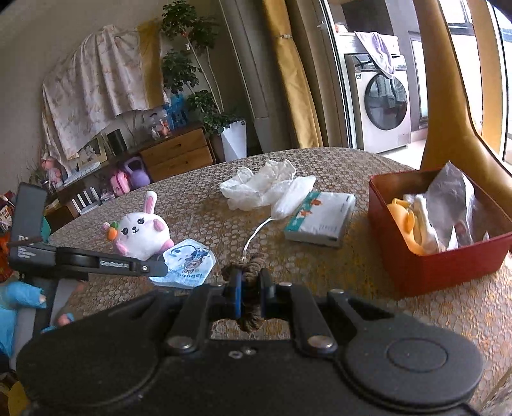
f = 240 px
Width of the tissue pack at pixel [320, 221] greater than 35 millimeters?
yes
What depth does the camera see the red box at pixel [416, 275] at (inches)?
8.0 inches
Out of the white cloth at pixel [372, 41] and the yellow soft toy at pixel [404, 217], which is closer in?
the yellow soft toy
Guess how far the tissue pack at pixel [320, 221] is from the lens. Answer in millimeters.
346 millimeters
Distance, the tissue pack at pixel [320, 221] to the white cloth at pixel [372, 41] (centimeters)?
178.1 centimeters
